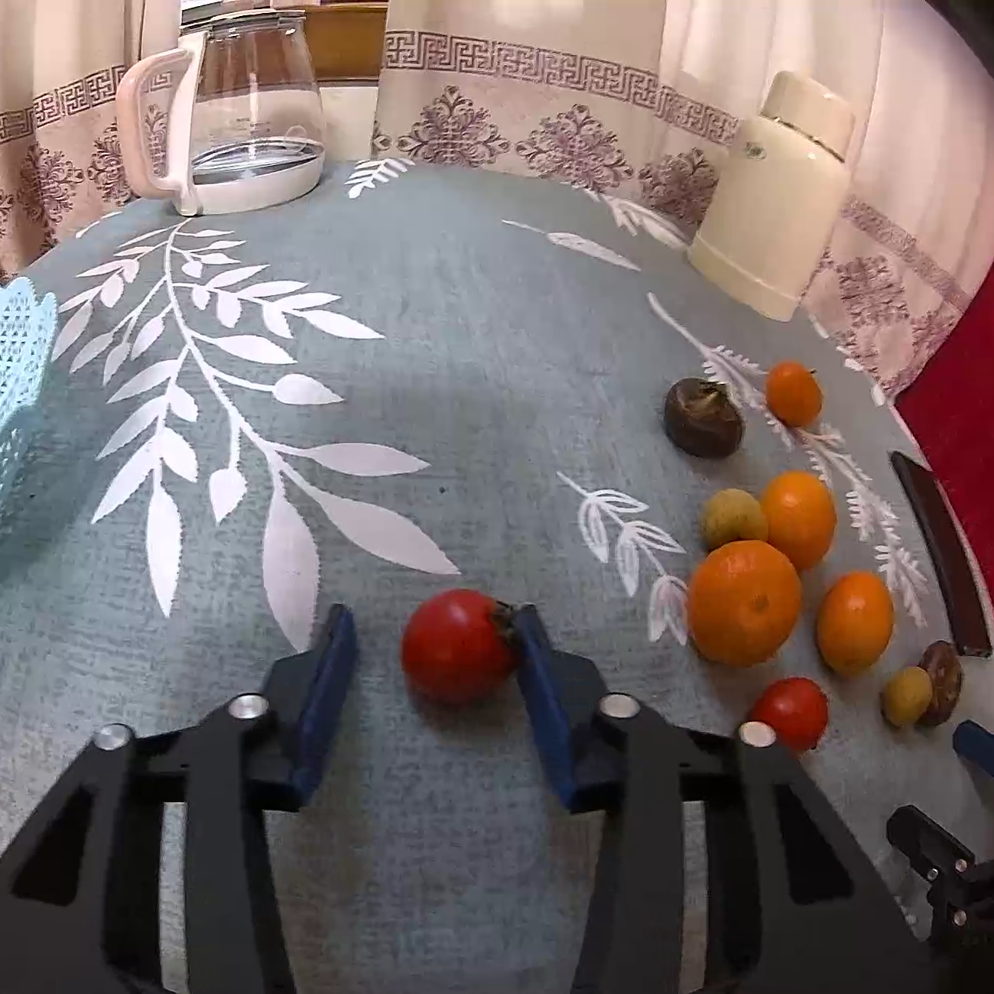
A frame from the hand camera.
Pick the item nearer the photo's left edge: the red tomato at (458, 654) or the dark fruit at (704, 422)?
1) the dark fruit
2) the red tomato
2
If the dark fruit at (704, 422) were put where the red tomato at (458, 654) is and the red tomato at (458, 654) where the dark fruit at (704, 422) is, would the red tomato at (458, 654) be moving toward the camera?
1) yes
2) no
2
If a fog effect that thickens with distance were added to this image, which of the red tomato at (458, 654) or the dark fruit at (704, 422) would stay more clearly visible?
1) the dark fruit
2) the red tomato
2
Which side of centre would the dark fruit at (704, 422) appear on in a copy of this photo wrongly mirrored left-to-right once, left or right?
1) right
2) left
2
